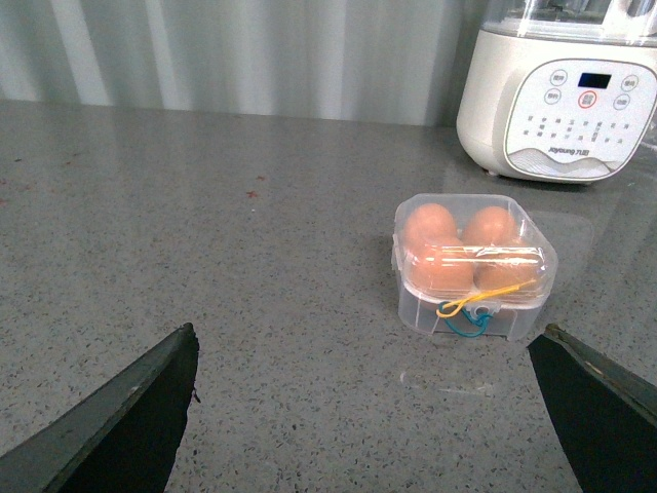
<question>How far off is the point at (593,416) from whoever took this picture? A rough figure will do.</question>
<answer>0.08 meters</answer>
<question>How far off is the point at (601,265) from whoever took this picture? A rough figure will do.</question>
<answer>0.36 meters</answer>
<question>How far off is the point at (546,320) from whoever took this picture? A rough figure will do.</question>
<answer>0.29 meters</answer>
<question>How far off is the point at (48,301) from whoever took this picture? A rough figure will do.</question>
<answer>0.29 meters</answer>
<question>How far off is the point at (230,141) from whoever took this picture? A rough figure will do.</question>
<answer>0.62 meters</answer>
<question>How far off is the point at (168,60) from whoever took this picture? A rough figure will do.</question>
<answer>0.71 meters</answer>
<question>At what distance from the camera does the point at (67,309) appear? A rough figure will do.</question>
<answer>0.28 meters</answer>
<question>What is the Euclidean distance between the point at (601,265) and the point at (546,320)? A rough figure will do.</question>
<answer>0.12 meters</answer>
